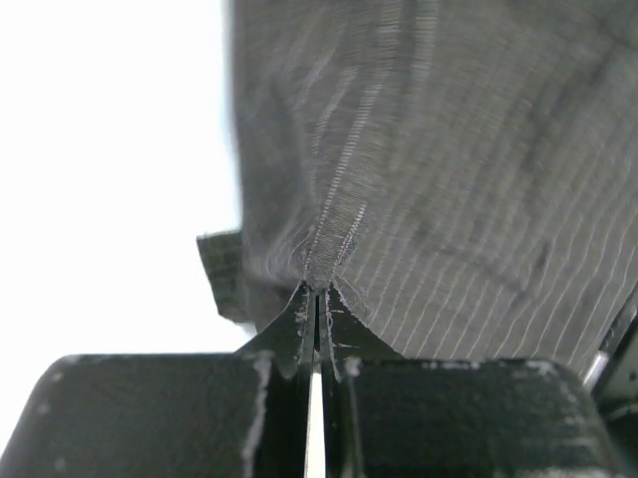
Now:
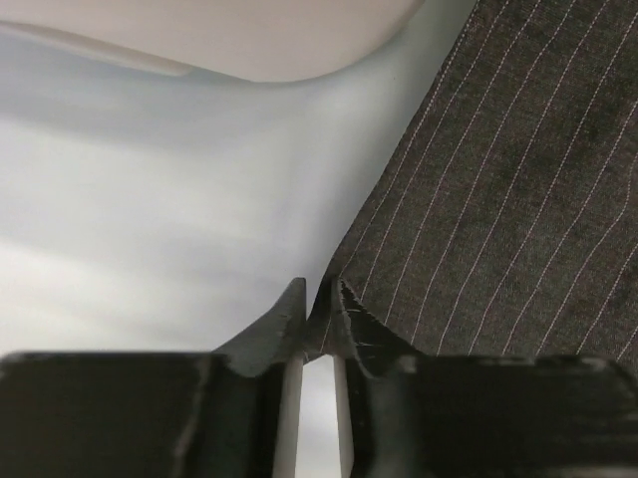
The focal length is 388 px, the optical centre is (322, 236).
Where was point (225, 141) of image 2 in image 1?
out of view
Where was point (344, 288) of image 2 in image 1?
on the gripper
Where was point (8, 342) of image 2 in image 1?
out of view
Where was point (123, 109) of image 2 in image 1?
out of view
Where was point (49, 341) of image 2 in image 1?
out of view
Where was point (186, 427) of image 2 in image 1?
on the gripper
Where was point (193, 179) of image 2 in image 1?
out of view
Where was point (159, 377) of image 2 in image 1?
on the gripper
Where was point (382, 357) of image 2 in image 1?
on the gripper
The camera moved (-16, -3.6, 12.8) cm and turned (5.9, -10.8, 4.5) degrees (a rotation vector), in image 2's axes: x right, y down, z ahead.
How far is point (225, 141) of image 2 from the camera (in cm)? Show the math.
In image 1: out of view, so can't triangulate
Estimated depth: about 17.7 cm
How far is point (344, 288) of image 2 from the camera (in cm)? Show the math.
In image 1: it moves with the camera, so can't triangulate
Estimated depth: about 13.0 cm
